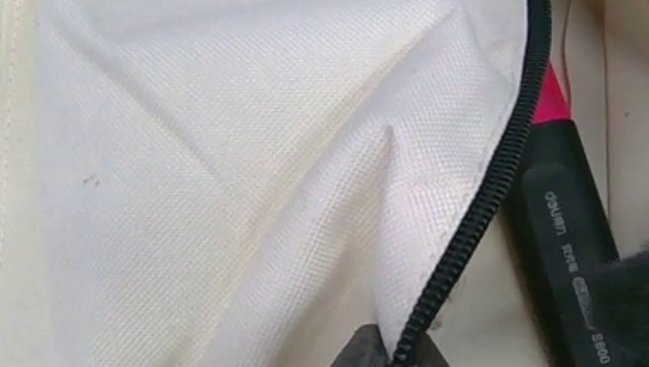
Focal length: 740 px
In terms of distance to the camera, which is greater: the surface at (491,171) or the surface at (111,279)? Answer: The surface at (111,279)
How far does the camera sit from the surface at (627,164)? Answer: 20.7 centimeters
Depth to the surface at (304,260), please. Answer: 16.1 centimeters
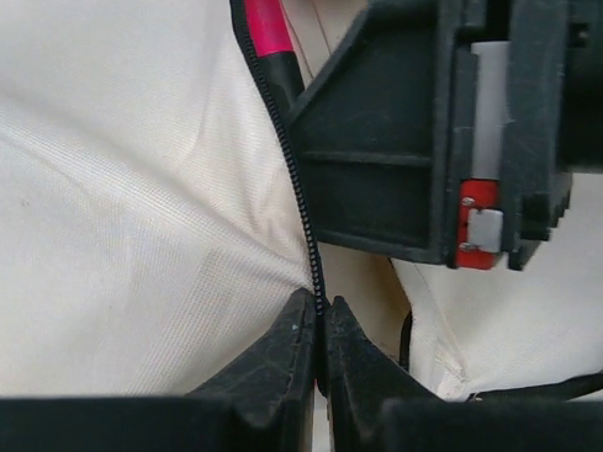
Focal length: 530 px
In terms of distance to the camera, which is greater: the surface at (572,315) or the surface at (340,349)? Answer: The surface at (572,315)
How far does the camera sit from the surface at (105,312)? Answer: 20.6 centimeters
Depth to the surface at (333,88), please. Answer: 14.6 centimeters
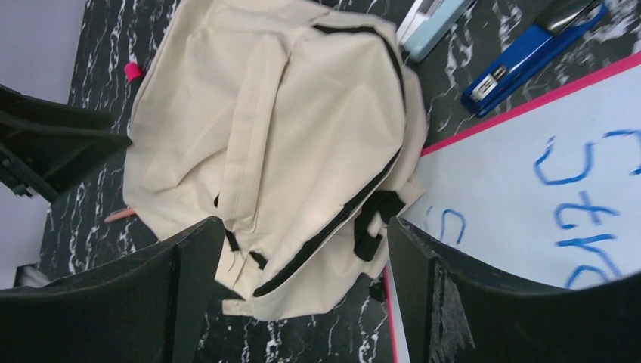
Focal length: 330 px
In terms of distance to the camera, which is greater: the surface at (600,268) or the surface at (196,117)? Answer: The surface at (196,117)
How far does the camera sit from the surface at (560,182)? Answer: 18.4 centimeters
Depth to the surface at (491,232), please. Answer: 22.9 centimeters
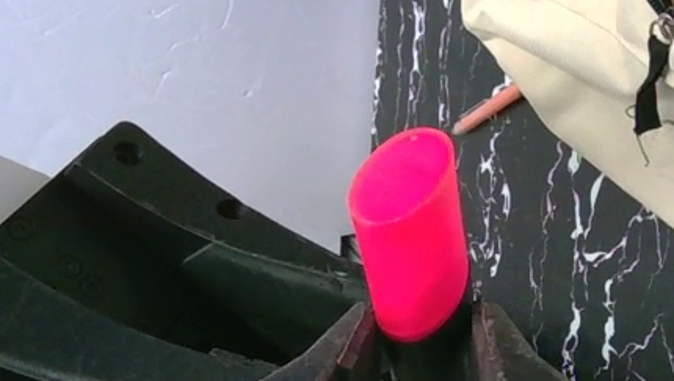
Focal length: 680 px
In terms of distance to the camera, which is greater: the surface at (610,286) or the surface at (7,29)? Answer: The surface at (7,29)
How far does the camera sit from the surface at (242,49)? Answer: 74.8 centimeters
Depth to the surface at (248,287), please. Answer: 19.4 centimeters
